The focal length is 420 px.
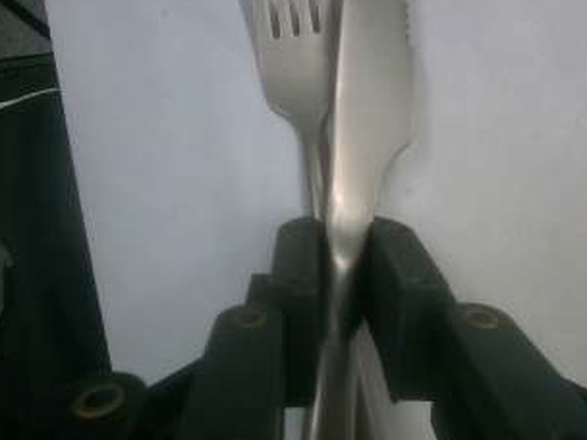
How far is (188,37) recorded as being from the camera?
0.124 m

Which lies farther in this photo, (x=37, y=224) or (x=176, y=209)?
(x=37, y=224)

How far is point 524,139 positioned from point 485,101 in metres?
0.015

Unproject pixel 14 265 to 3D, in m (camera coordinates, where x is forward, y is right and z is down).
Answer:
(0.165, -0.109, 0.018)

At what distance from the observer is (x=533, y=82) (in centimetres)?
11.5

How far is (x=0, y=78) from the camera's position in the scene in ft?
0.855

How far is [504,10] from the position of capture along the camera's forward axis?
120mm

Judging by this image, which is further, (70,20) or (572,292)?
(70,20)

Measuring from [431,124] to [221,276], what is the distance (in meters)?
0.071

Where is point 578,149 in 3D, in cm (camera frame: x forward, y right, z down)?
(11.1, 7.7, -1.9)

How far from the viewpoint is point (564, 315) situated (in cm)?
10.5

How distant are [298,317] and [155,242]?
58 millimetres

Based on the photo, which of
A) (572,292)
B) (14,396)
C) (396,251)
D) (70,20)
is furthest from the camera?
(14,396)

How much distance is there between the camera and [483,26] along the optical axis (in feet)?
0.391

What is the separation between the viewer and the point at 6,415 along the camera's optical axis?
6.22 inches

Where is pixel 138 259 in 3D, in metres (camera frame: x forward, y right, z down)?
(0.114, -0.042, 0.011)

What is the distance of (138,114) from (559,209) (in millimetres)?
119

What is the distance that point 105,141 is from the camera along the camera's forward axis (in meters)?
0.120

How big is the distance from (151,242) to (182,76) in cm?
4.9

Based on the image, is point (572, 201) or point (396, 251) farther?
point (572, 201)

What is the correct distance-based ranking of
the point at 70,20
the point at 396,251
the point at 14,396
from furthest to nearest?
the point at 14,396
the point at 70,20
the point at 396,251

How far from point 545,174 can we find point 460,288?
3.9 centimetres

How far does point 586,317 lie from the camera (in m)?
0.104
